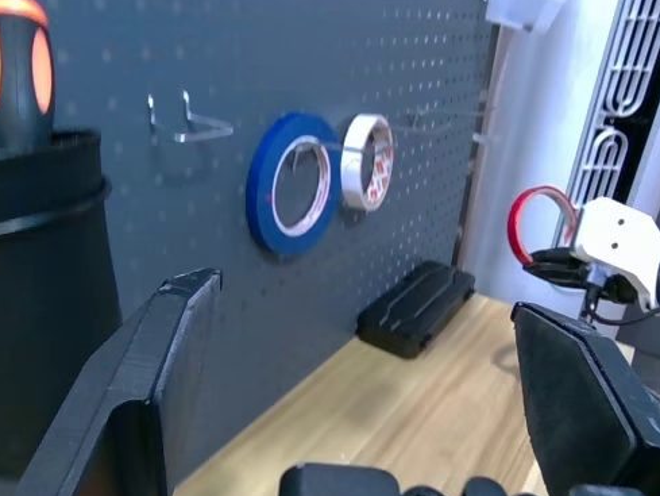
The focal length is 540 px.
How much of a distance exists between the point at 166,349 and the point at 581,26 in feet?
3.046

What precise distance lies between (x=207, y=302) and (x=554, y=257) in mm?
484

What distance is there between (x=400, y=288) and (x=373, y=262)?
3.88 inches

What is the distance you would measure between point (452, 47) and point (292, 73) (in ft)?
0.954

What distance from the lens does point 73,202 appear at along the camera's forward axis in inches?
8.79

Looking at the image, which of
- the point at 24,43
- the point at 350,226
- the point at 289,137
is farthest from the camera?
the point at 350,226

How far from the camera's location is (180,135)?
332 millimetres

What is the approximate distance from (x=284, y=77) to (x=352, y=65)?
0.092 metres

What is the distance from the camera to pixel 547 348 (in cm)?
10.5

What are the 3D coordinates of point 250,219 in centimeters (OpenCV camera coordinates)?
(-5.9, -2.0, 39.3)

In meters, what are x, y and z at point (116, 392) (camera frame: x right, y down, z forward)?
(-0.032, 0.022, 0.078)

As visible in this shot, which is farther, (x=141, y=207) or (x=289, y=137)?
(x=289, y=137)

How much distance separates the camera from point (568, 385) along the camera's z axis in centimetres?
9.6

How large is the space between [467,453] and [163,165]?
1.166 feet

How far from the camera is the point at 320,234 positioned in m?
0.472

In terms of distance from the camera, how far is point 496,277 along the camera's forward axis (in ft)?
3.357

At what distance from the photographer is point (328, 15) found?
427mm

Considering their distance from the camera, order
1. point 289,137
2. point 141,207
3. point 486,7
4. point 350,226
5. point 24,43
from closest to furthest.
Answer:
point 24,43 → point 141,207 → point 289,137 → point 350,226 → point 486,7

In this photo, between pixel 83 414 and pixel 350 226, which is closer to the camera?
pixel 83 414

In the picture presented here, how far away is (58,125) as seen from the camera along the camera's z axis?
0.271m

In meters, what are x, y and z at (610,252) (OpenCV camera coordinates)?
(0.257, 0.004, 0.481)

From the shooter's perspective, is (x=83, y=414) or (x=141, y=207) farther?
(x=141, y=207)

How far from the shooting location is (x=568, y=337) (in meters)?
0.099
